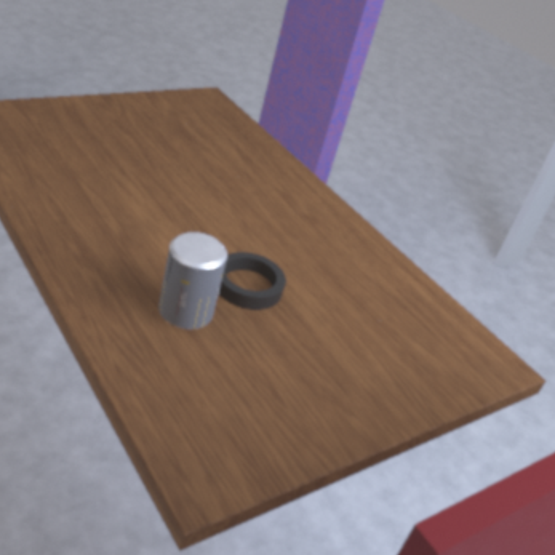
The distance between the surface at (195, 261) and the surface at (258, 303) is 6.0 inches.
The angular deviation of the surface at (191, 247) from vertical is 90 degrees.
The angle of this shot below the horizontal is 36 degrees.
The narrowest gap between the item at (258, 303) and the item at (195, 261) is 1.1 inches.
